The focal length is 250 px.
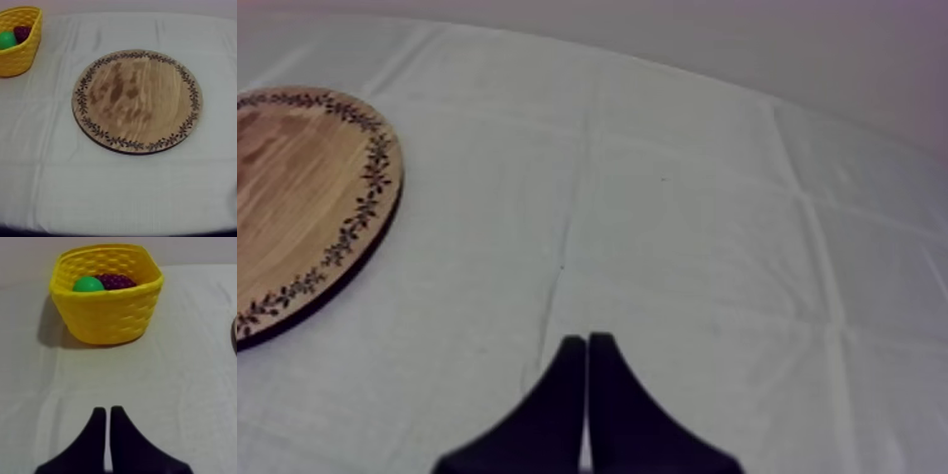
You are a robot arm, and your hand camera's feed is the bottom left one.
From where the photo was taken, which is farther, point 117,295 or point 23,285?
point 23,285

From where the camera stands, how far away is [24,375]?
394 millimetres

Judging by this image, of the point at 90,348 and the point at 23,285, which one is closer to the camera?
the point at 90,348

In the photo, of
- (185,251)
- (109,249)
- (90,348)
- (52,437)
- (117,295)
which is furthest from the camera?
(185,251)

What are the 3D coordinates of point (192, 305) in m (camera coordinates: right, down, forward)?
(0.162, -0.109, 0.509)

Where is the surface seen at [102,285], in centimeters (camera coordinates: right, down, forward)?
(-3.1, -14.0, 47.3)

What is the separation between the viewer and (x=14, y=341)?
1.519ft

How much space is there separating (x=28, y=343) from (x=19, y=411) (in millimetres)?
163

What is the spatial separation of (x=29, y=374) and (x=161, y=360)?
22.1 centimetres

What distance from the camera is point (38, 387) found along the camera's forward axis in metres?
0.37

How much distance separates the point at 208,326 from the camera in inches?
17.85

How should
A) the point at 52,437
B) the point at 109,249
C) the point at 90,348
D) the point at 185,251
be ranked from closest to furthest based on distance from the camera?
the point at 52,437 < the point at 90,348 < the point at 109,249 < the point at 185,251

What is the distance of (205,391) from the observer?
34.3 cm

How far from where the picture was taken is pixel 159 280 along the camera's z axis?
1.220 ft

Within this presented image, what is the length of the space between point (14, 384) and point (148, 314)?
0.834 feet

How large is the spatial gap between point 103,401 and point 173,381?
109 mm

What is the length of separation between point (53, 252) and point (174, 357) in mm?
457

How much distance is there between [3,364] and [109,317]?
0.22 meters

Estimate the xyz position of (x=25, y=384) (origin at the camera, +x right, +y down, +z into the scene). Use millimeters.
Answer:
(-151, 48, 377)

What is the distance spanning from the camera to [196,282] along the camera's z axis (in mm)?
585

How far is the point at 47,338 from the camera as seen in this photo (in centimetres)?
46.1

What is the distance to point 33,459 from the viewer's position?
0.921ft

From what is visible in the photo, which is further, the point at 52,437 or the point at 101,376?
the point at 101,376
